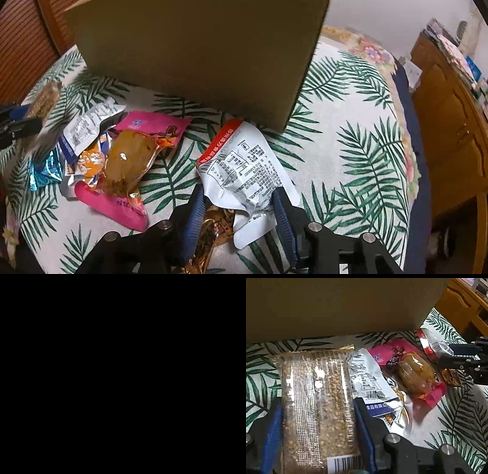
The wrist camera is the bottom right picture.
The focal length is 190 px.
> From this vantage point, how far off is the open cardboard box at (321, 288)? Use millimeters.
161mm
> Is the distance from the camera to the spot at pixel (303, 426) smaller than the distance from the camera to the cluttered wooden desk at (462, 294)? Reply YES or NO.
YES
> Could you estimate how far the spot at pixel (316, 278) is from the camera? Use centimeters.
14.8cm
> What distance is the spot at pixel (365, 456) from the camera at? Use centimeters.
8.8cm
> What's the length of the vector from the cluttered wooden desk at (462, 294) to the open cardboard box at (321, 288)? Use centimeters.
139.5cm
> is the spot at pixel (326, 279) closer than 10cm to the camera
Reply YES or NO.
NO
